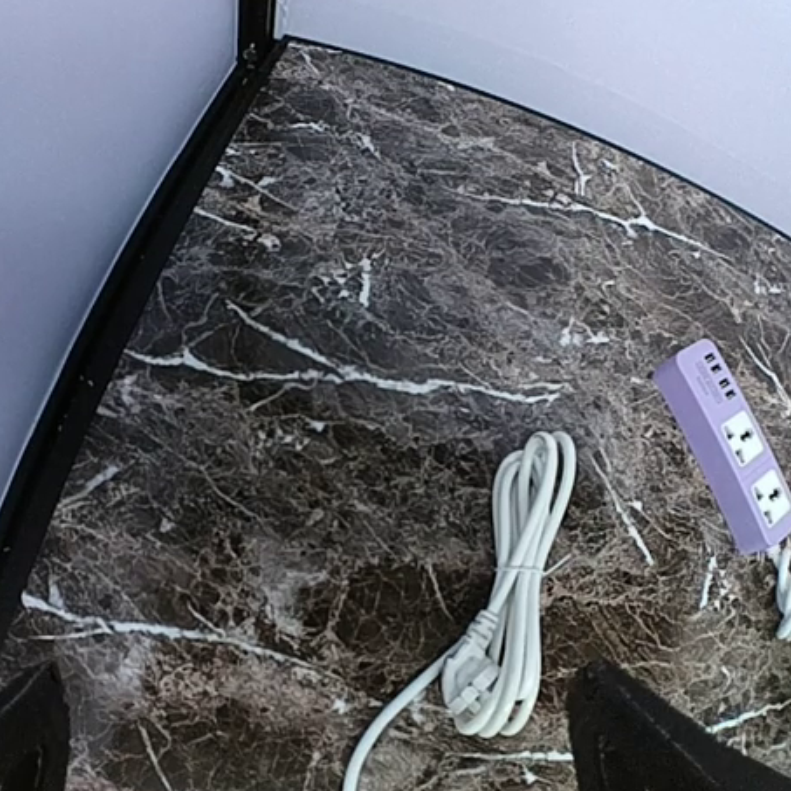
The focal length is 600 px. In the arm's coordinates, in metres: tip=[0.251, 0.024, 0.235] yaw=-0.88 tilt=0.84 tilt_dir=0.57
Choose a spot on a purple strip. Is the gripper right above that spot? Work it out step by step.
Purple strip: at (727, 442)
Where the gripper would land: (267, 661)
Gap right in the picture ≈ 0.314 m
Gap up in the picture ≈ 0.114 m
Picture right, in the arm's axes = (cos(yaw), sin(yaw)) = (cos(-0.88), sin(-0.88)) = (0.637, -0.771)
Picture up, in the arm's axes = (-sin(yaw), cos(yaw)) = (0.771, 0.637)
Move = gap right · picture right + gap up · picture up = 0.314 · (0.637, -0.771) + 0.114 · (0.771, 0.637) = (0.288, -0.169) m
Goal = tip + move = (0.251, 0.024) + (0.288, -0.169) = (0.539, -0.145) m
Distance to move = √(0.288² + (-0.169)²) = 0.334 m
Lined up (within 0.02 m)? 0.334 ≥ 0.02, so no
